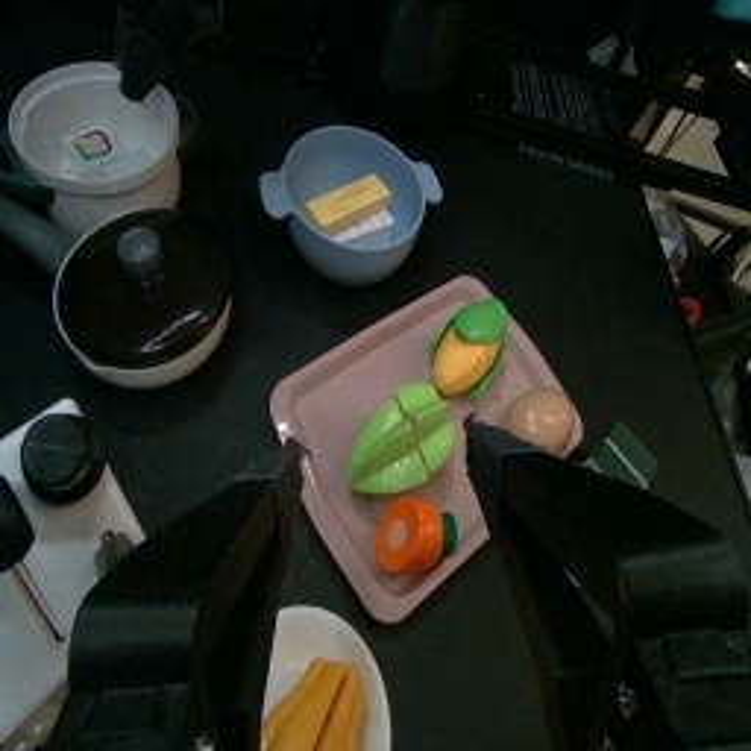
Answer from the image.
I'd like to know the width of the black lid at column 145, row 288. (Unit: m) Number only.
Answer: 0.120
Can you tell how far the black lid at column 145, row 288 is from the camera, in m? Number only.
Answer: 0.338
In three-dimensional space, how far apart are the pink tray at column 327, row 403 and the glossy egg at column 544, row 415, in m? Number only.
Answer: 0.178
